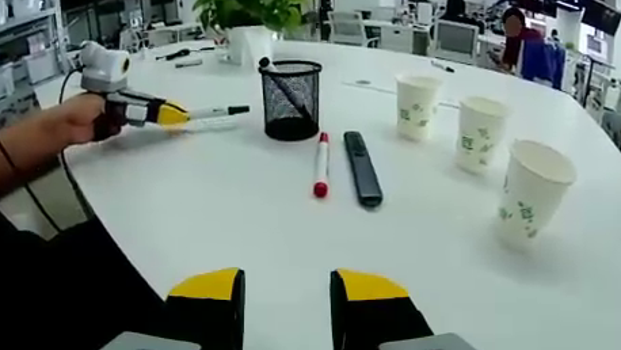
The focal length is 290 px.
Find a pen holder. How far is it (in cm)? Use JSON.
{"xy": [290, 83], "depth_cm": 36.3}
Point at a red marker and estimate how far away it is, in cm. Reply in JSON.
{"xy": [320, 187], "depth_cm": 27.9}
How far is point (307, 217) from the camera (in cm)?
25.6
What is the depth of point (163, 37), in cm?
580.8
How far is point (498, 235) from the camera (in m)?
0.198
